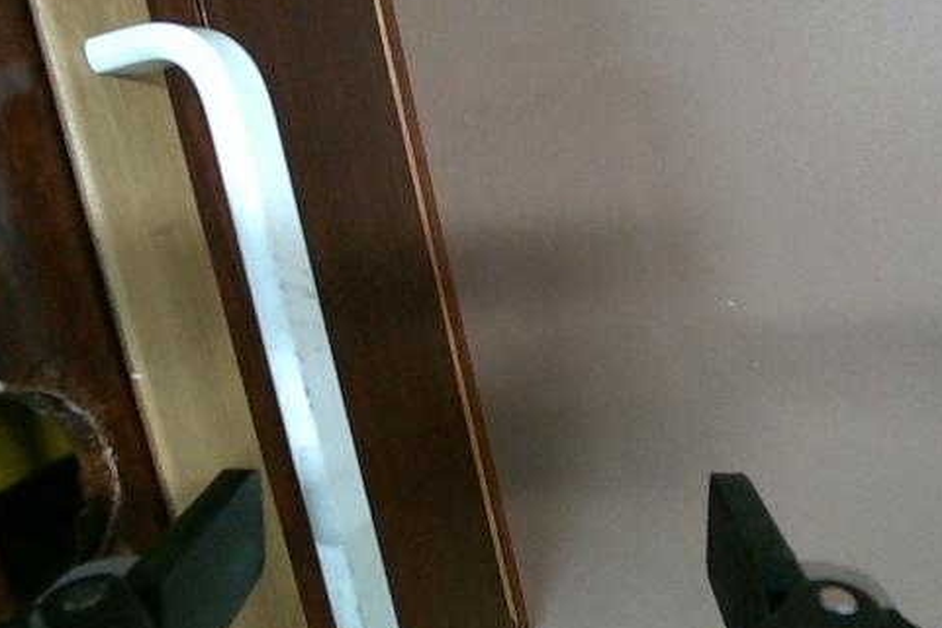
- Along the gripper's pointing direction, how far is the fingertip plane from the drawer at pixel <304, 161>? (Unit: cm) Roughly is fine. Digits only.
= 7
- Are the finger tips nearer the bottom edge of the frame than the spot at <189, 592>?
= no
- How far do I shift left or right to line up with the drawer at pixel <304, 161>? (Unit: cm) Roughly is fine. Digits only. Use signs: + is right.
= -6
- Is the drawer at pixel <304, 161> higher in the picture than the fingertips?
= yes
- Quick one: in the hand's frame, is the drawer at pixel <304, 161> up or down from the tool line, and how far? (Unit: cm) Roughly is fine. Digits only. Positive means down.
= -8
